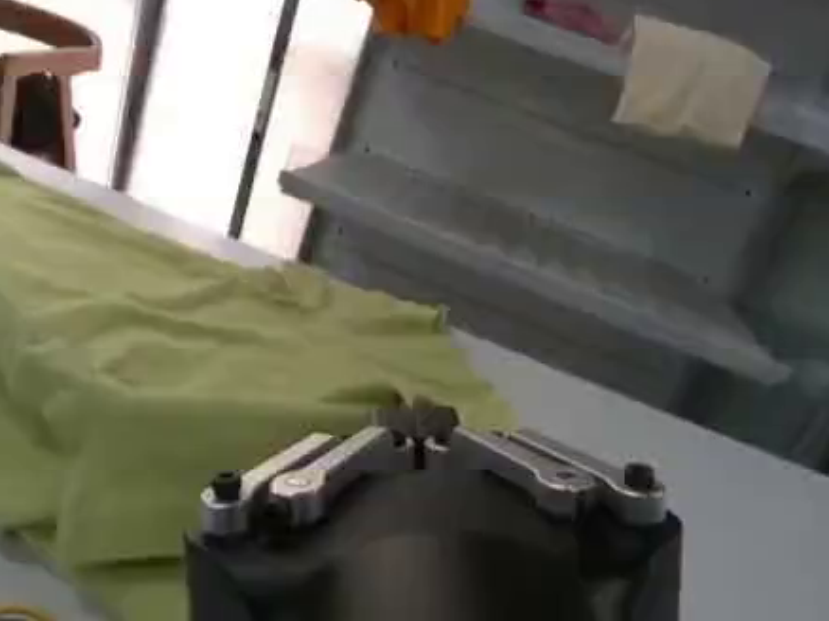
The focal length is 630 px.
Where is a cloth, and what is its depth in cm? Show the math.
Location: (695, 74)
Edge pixels: (630, 69), (757, 103)
Size in pixels = √((757 - 630)² + (103 - 69)²) = 131 px
True size ≈ 19.0 cm
Depth = focal length · true size / size in pixels = 630 · 19.0 / 131 = 91.4 cm
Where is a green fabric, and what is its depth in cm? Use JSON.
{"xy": [42, 366], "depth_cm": 27.5}
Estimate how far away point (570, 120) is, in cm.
131.0
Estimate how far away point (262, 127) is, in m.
0.979
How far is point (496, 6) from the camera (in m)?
0.985
